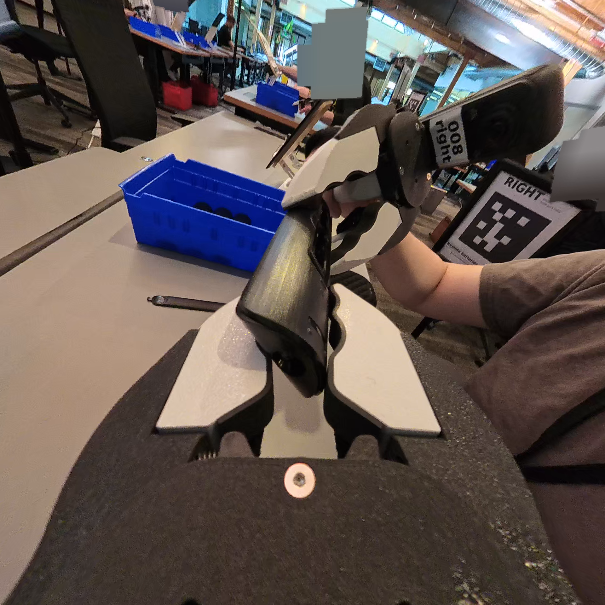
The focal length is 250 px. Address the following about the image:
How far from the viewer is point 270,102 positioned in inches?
66.75

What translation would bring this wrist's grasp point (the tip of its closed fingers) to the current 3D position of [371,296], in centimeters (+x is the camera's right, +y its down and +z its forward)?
(14.9, -0.5, 40.3)

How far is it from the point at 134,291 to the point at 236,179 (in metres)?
0.34

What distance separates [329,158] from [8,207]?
0.56 metres

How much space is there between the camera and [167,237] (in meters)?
0.44

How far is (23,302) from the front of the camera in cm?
31.2

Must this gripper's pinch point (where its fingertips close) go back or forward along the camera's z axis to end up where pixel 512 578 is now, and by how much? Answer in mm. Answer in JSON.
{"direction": "back", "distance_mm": 105}

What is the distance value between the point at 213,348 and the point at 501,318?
43.2cm

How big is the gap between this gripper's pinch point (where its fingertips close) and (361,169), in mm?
102

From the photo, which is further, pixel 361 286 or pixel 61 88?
pixel 61 88

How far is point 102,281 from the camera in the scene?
371 mm

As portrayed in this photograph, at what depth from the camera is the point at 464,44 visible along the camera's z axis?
495.1cm

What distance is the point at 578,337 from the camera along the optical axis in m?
0.30

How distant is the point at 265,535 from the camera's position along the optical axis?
0.04m

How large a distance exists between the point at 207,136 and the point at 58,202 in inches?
33.47

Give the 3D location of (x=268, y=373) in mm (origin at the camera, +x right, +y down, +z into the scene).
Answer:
(-10, 22, 77)

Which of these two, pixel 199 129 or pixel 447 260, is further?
pixel 199 129

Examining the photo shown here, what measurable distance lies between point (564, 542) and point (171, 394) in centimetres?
38.6

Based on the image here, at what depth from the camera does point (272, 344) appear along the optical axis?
0.08 metres

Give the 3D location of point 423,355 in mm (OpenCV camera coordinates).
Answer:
(40, 18, 85)

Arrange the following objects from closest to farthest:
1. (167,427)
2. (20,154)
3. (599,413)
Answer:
1. (167,427)
2. (599,413)
3. (20,154)

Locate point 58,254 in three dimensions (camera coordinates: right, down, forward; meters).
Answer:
(-0.365, -0.071, 0.379)

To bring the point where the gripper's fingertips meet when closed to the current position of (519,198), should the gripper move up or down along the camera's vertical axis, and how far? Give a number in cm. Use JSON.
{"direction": "up", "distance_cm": 25.7}

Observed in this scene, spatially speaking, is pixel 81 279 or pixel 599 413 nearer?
pixel 599 413

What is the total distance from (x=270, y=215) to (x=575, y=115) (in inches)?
296.93

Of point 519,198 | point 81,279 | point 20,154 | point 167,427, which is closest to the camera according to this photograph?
point 167,427

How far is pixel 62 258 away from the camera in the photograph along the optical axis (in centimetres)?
37.6
